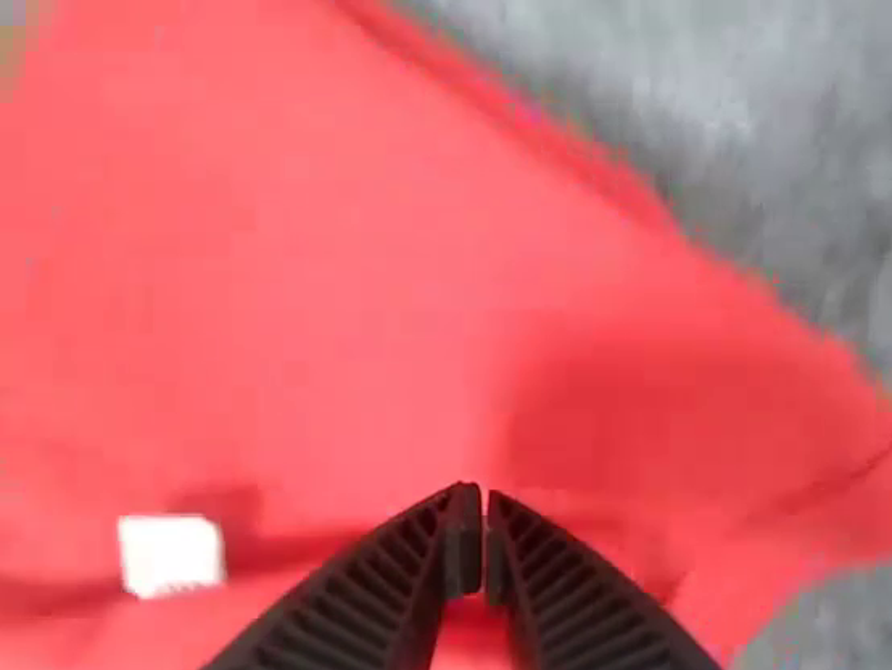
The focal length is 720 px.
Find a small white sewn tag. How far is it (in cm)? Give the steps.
Location: (169, 553)
Edges: (119, 558), (222, 552)
Apparent span = sqrt((222 - 119)^2 + (558 - 552)^2) = 103 px
True span: about 2.5 cm
Depth = focal length * true span / apparent span = 720 * 2.5 / 103 = 17.5 cm
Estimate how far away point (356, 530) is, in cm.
17.1
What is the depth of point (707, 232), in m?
0.149
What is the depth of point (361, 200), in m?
0.145
